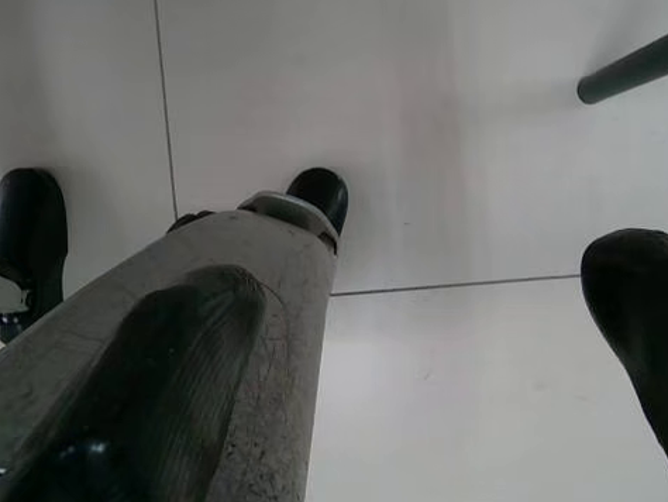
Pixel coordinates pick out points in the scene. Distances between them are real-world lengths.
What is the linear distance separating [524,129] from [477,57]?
0.091m

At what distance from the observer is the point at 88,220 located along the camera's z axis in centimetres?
61.7

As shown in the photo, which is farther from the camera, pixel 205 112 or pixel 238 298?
pixel 205 112

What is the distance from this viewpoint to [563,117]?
58.4 centimetres

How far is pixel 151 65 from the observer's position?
1.966 ft

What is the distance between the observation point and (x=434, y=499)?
65.4 cm

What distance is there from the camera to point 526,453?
631 mm

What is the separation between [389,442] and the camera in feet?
2.140

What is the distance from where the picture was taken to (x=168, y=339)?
7.2cm

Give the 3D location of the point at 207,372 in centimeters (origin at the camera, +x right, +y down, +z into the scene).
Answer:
(-1.7, 1.7, 7.9)

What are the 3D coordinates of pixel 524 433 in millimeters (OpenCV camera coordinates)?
(213, 204, 629)

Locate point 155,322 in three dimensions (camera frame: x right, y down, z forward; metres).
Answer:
(-0.023, 0.009, 0.076)

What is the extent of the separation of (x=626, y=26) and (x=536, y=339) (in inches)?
13.73

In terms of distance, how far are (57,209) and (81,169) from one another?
0.166 ft

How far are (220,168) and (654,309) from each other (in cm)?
56.2

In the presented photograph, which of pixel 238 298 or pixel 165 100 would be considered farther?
pixel 165 100

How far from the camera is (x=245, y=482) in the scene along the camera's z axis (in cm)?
10.6

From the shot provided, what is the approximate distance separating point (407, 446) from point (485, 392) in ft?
0.354

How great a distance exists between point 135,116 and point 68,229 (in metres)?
0.143

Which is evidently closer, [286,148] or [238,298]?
[238,298]

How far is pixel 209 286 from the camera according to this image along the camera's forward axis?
3.51 inches
